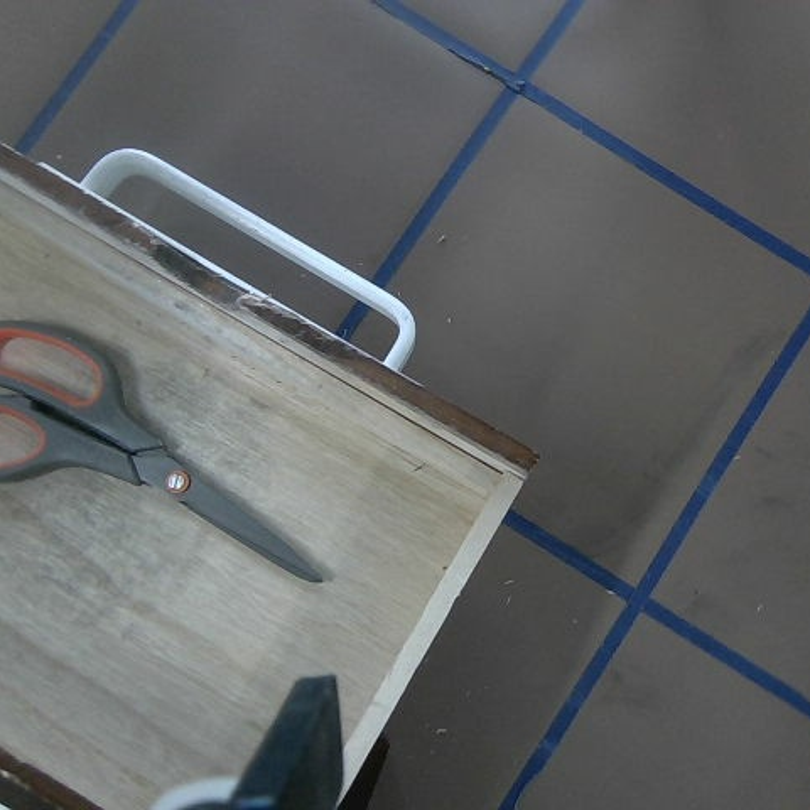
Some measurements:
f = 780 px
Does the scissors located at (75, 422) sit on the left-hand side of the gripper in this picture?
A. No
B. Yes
B.
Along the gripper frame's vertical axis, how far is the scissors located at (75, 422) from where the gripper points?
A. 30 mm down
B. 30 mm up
B.
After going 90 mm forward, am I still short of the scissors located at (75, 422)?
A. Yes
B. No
A.
